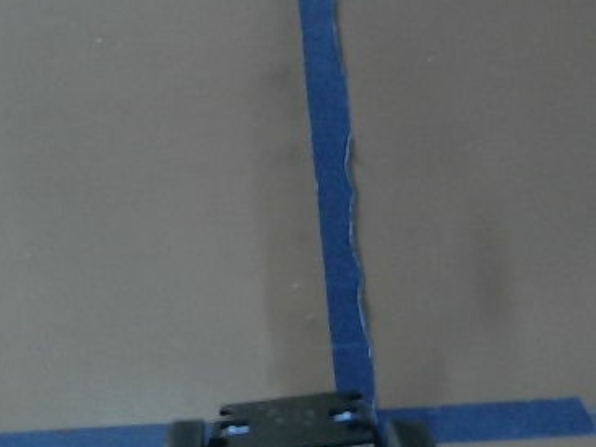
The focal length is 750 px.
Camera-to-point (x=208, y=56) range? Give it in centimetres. 18.6
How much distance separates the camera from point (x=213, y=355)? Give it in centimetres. 19.4
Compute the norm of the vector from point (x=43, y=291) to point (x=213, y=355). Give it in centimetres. 4.8
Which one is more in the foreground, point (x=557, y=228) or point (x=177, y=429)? point (x=177, y=429)
